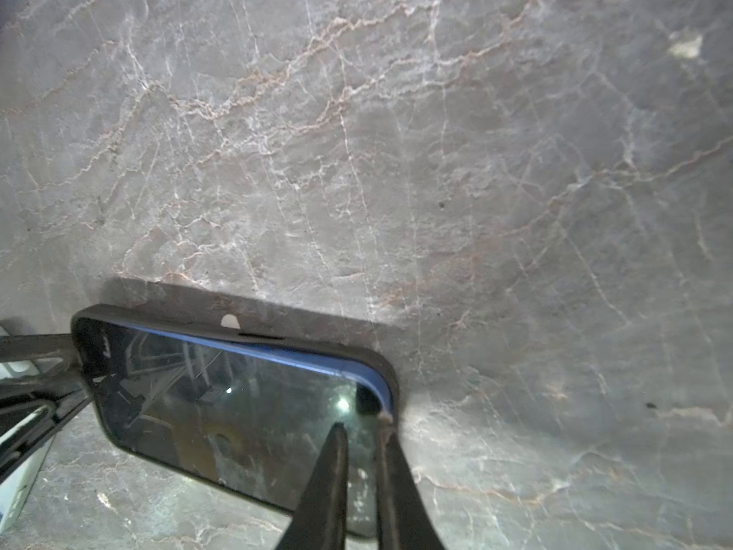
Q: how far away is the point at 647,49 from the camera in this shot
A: About 7.7 cm
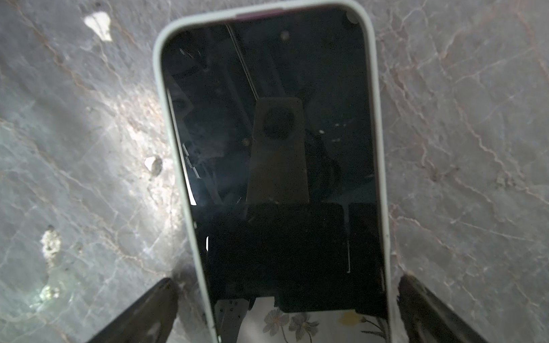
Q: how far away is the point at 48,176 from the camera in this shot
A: About 9.5 cm
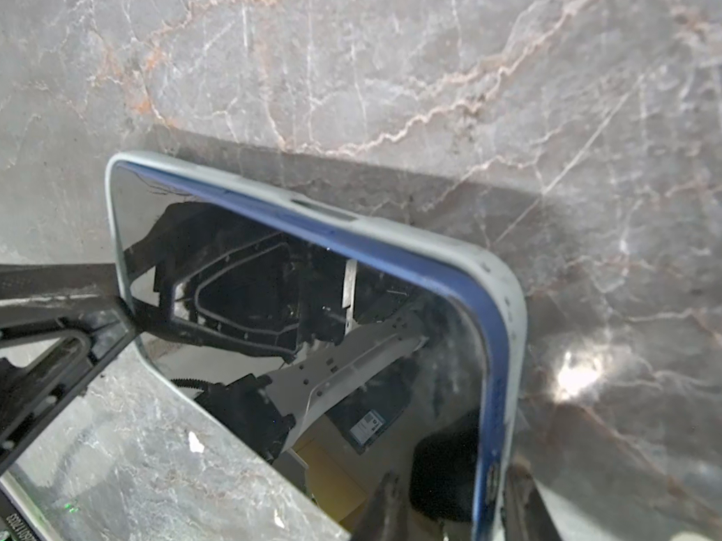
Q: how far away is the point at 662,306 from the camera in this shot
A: About 7.4 cm
